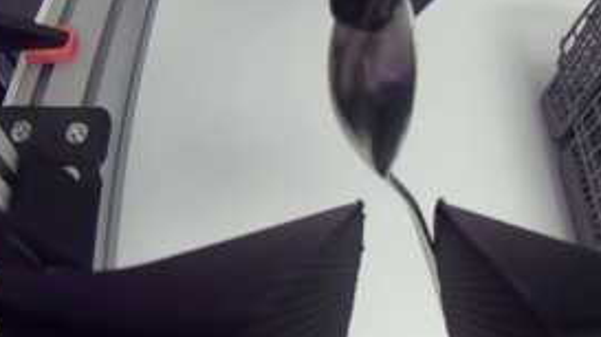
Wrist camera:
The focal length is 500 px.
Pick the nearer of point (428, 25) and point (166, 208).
point (166, 208)

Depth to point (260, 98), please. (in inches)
approximately 14 inches

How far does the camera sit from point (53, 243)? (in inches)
approximately 9 inches

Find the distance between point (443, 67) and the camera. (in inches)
approximately 15 inches

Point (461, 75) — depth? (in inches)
approximately 15 inches

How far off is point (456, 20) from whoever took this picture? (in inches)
approximately 16 inches

